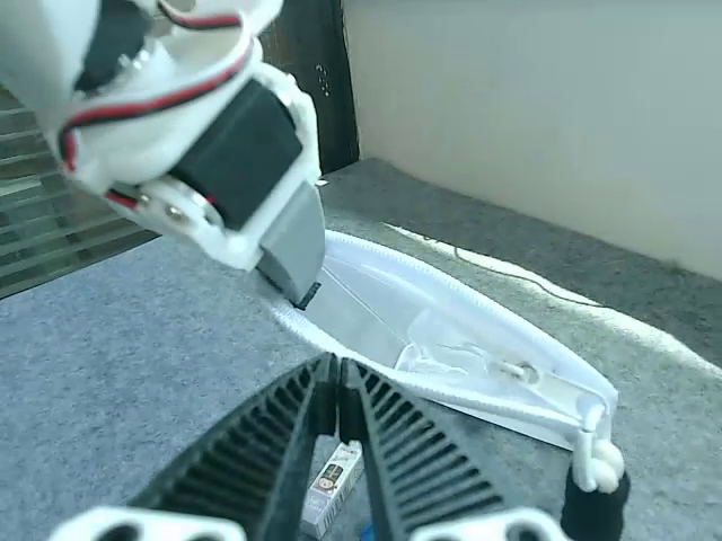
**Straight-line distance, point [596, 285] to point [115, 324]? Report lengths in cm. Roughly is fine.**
43

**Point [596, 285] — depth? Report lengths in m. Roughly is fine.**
0.43

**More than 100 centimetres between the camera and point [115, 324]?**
No

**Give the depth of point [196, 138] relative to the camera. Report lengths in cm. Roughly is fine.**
11

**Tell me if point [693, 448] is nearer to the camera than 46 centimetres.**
Yes

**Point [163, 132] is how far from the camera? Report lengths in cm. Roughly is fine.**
11

